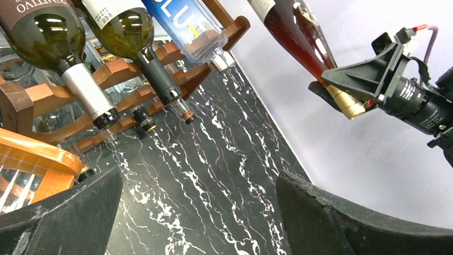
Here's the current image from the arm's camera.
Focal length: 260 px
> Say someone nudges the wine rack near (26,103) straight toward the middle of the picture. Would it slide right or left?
right
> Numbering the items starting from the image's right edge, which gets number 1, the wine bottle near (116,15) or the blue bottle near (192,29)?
the blue bottle
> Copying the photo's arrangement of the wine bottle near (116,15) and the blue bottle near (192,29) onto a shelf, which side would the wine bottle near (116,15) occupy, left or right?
left
